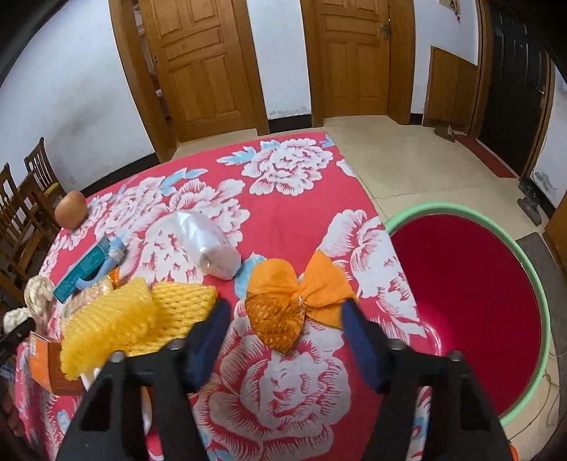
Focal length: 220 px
[request] What's the range from the camera to the surface at (142,356)?
[reply] 6.5 centimetres.
[request] Depth estimate for the surface at (368,405), please.
[reply] 9.3 centimetres.
[request] What is the depth value of the surface at (377,123)?
[reply] 159.4 centimetres.
[request] Estimate how far from the lens the surface at (183,128) is.
[reply] 166.6 centimetres.
[request] Which one is deeper in the image, the surface at (359,116) or the surface at (206,169)?
[reply] The surface at (359,116).
[request] Estimate depth: the surface at (240,328).
[reply] 13.5 centimetres.
